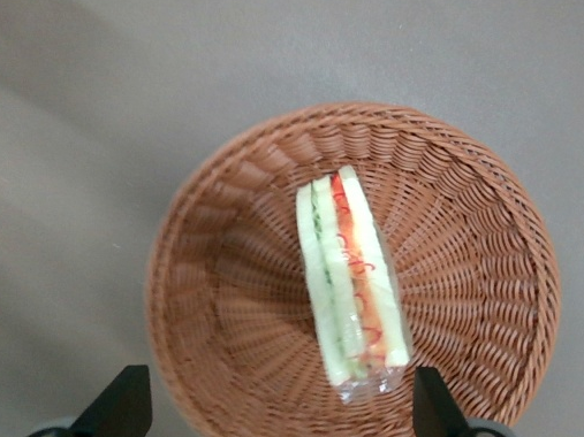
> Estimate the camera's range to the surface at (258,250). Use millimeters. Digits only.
360
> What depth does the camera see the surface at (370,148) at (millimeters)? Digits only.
328
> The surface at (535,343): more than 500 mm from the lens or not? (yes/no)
no
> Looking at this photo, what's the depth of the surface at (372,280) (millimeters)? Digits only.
260
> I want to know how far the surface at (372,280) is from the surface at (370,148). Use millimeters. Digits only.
112
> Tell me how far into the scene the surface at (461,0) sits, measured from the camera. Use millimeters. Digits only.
336
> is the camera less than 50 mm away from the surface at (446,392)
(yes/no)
no
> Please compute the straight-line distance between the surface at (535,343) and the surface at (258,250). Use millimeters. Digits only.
215
